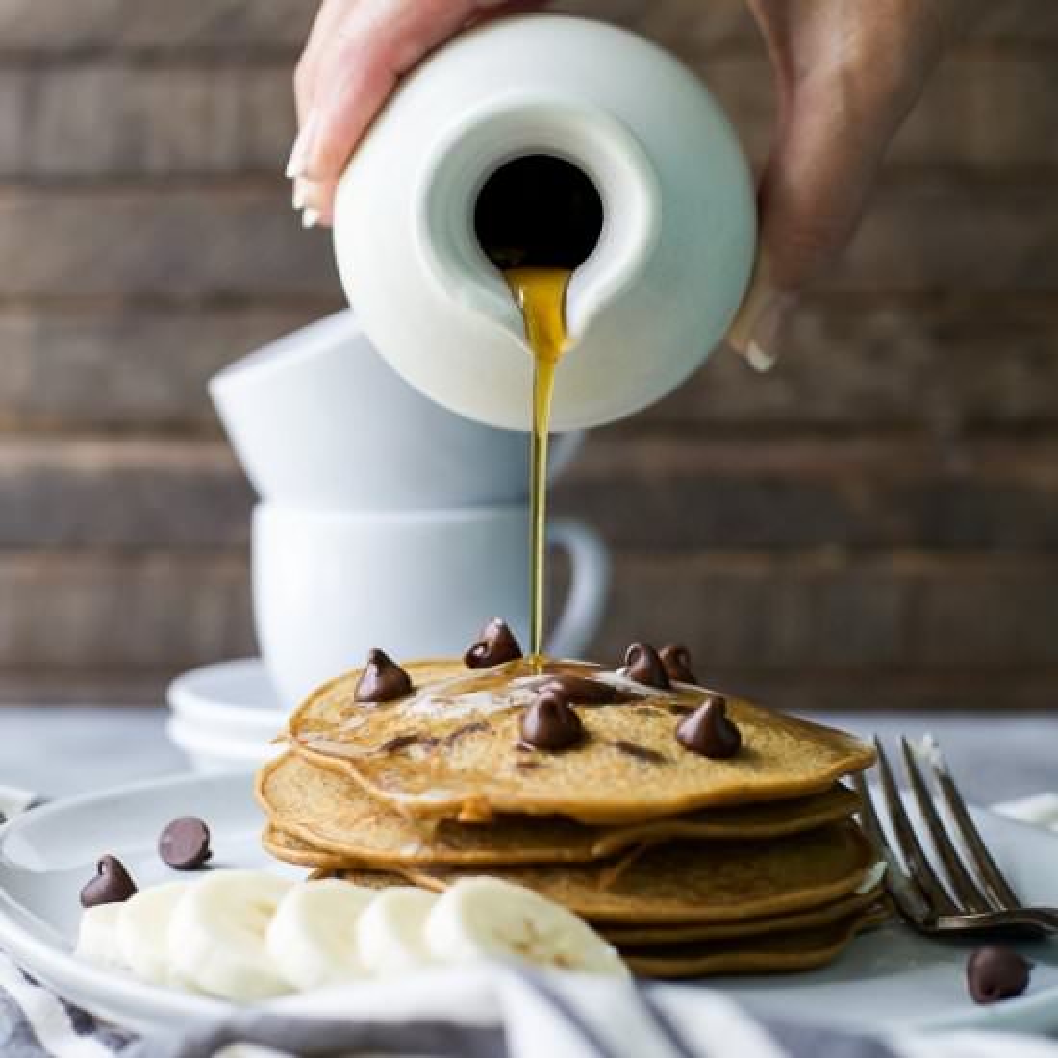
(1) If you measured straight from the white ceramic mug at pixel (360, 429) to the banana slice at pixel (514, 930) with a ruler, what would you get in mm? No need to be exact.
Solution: 271
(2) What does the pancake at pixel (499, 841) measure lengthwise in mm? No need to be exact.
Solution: 98
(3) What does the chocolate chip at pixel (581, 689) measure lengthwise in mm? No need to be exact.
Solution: 13
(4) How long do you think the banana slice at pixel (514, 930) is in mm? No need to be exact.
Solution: 30
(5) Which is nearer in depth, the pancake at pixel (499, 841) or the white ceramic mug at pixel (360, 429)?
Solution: pancake
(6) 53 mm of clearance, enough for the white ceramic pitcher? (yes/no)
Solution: no
